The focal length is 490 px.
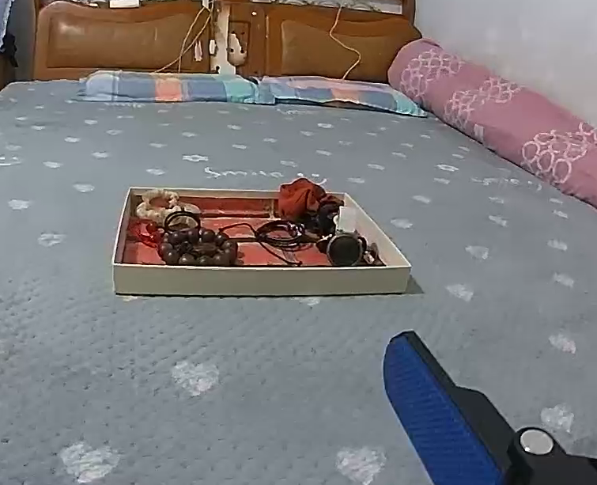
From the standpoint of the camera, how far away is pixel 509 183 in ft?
3.539

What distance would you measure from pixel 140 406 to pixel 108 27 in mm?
1916

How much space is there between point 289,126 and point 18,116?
2.566 feet

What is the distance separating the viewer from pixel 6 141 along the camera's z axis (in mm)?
944

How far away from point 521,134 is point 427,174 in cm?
42.5

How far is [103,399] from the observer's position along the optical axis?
0.341 meters

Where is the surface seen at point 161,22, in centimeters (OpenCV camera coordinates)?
(-54.9, -93.3, 186.5)

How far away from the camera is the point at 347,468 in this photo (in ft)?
1.047

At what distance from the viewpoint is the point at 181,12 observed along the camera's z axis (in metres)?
1.892

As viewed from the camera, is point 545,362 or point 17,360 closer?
point 17,360

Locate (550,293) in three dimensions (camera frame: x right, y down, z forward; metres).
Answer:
(0.345, 0.072, 0.596)

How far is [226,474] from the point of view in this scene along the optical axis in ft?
0.985

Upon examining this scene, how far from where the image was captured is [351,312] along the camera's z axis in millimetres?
514

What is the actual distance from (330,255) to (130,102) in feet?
4.025

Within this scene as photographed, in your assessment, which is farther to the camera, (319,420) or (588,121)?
(588,121)

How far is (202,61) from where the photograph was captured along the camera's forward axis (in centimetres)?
194.2

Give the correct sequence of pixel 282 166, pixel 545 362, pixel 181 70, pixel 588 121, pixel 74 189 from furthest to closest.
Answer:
pixel 181 70, pixel 588 121, pixel 282 166, pixel 74 189, pixel 545 362

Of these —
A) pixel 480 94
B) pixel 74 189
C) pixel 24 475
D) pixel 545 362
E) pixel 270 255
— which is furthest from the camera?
pixel 480 94

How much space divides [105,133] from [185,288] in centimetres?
78.6

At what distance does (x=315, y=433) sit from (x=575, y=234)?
27.46 inches

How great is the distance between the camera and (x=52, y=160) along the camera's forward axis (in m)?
0.866

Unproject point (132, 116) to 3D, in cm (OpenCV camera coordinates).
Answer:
(-47.5, -36.6, 132.9)

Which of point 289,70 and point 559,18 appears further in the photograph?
point 289,70
